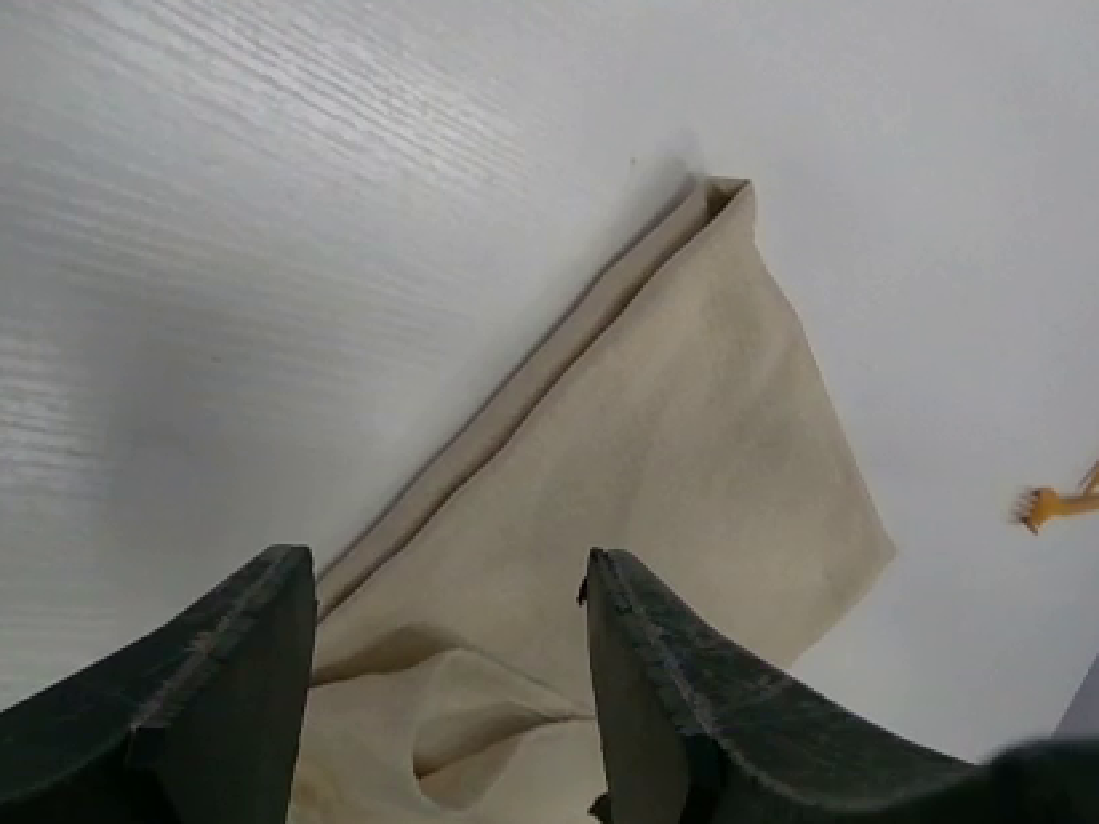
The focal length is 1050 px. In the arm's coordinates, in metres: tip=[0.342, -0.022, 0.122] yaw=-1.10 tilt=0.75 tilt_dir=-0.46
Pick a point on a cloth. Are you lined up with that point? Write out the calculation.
Cloth: pixel (670, 433)
Where the gripper would land if it went straight down: (156, 337)
Gap right in the image: about 0.165 m
Gap up in the image: about -0.071 m
Image right, in the arm's axes = (cos(yaw), sin(yaw)) = (cos(-1.10), sin(-1.10)) = (0.454, -0.891)
Image up, in the arm's axes = (-sin(yaw), cos(yaw)) = (0.891, 0.454)
Move = gap right * image right + gap up * image up = 0.165 * (0.454, -0.891) + (-0.071) * (0.891, 0.454) = (0.012, -0.179) m
Target = tip + move = (0.342, -0.022) + (0.012, -0.179) = (0.354, -0.201) m
Length of the move = sqrt(0.012^2 + (-0.179)^2) = 0.179 m
Lined up (within 0.02 m)? 0.179 >= 0.02, so no
